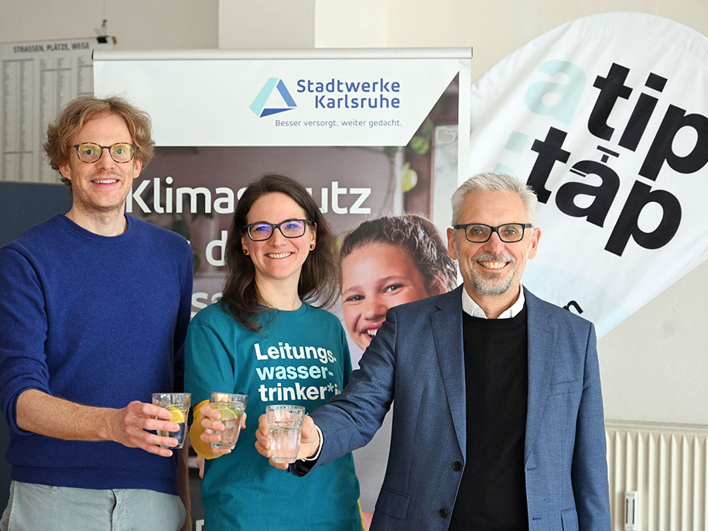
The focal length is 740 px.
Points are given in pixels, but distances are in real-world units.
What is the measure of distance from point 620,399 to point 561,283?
0.72m

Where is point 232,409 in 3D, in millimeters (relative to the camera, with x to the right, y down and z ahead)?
(-264, 314, 1612)

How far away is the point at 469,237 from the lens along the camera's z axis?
5.82 feet

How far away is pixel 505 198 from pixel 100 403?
112cm

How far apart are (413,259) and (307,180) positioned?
490mm

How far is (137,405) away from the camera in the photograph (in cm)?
154

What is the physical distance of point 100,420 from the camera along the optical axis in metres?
1.62

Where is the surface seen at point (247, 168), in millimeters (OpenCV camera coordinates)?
(-394, -361, 2756)

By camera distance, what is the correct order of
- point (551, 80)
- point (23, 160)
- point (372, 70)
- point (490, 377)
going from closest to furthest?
point (490, 377), point (372, 70), point (551, 80), point (23, 160)

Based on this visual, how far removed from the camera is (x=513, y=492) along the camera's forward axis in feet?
5.45

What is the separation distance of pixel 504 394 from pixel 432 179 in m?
1.18

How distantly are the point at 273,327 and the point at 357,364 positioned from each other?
0.99 m

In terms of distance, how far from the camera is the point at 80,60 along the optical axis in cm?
385

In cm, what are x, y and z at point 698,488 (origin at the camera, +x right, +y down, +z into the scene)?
(152, 98, 331)

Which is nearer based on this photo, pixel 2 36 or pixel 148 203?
pixel 148 203

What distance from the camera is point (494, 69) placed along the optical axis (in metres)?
3.30

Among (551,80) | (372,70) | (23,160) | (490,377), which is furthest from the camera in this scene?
(23,160)

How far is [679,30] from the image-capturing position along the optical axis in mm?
3214

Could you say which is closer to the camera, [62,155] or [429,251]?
[62,155]

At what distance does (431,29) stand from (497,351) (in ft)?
8.02

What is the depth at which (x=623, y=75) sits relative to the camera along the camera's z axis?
321 cm

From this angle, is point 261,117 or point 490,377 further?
point 261,117

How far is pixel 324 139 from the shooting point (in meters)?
2.75
